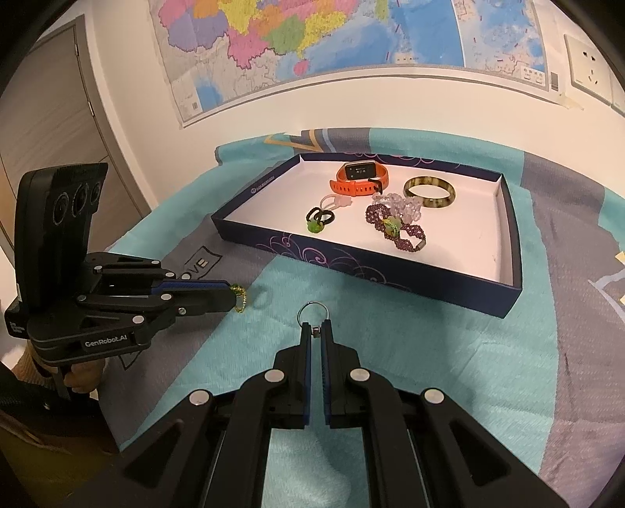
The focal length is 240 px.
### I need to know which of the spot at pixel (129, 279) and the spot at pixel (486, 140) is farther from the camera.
spot at pixel (486, 140)

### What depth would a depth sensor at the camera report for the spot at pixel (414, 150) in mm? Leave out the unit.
318

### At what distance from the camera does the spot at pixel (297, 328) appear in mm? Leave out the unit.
166

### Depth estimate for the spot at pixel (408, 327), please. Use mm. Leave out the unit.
146

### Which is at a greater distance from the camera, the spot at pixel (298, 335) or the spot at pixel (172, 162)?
spot at pixel (172, 162)

